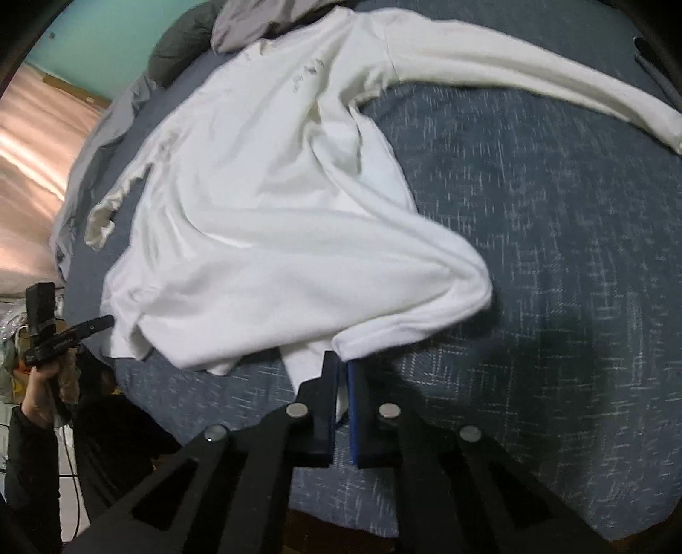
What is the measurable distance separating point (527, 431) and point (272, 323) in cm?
14.6

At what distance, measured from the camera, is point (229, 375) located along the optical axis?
168mm

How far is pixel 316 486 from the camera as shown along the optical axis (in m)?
0.126

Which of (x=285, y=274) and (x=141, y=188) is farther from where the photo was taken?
(x=141, y=188)

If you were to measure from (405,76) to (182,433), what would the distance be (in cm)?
38.4

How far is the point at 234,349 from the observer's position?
14.9 cm

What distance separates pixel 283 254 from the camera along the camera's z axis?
144 mm

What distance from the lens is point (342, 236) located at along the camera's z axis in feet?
0.455

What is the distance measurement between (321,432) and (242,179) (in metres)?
0.211

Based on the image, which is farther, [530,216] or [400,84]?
[400,84]

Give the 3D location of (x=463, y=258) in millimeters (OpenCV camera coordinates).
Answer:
(55, -15, 109)

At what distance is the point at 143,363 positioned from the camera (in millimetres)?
223

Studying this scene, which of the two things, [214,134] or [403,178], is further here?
[214,134]

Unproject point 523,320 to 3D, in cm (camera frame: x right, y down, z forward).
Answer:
(8.9, 1.4, 10.5)

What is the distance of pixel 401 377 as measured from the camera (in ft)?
0.412

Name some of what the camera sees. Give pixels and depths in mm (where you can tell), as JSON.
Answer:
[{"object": "shirt", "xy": [264, 204], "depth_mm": 184}, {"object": "outstretched sleeve", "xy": [532, 72]}]

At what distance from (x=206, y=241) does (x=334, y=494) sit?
0.210 metres

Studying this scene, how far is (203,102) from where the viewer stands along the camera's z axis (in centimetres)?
30.8
